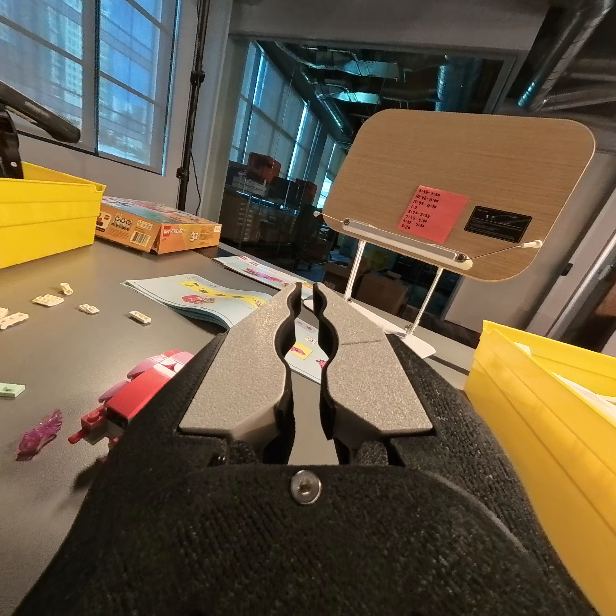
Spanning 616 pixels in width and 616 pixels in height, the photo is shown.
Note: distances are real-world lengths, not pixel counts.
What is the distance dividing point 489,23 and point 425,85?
5.459 ft

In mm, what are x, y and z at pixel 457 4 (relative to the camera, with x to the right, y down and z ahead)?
(1183, -2390, 2038)

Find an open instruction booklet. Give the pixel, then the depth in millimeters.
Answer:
(200, 296), 379 millimeters

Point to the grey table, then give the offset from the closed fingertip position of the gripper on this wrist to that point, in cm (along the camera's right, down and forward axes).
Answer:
(83,350), offset (-19.0, 4.9, 6.6)

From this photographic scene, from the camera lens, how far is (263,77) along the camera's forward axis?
3.949 meters

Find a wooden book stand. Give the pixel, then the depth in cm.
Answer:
(466,186), 38.7 cm

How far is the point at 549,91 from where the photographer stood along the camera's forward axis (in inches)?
99.16

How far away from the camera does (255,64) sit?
373.9 cm

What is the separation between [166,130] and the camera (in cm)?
301.3

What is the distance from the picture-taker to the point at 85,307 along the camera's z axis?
26.9 cm

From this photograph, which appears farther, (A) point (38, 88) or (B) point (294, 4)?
(B) point (294, 4)

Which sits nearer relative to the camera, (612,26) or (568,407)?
(568,407)

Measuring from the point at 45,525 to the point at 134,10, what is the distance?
3965 millimetres

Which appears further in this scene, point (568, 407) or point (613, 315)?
point (613, 315)

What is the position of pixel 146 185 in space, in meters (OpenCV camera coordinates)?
(-1.893, -1.437, 3.034)

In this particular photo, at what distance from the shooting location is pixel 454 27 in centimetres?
207.2

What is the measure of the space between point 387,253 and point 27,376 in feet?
15.590

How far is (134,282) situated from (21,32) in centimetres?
314.9

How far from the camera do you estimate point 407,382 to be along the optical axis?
0.251 feet

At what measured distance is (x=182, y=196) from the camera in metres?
0.988

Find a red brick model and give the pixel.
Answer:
(143, 390)
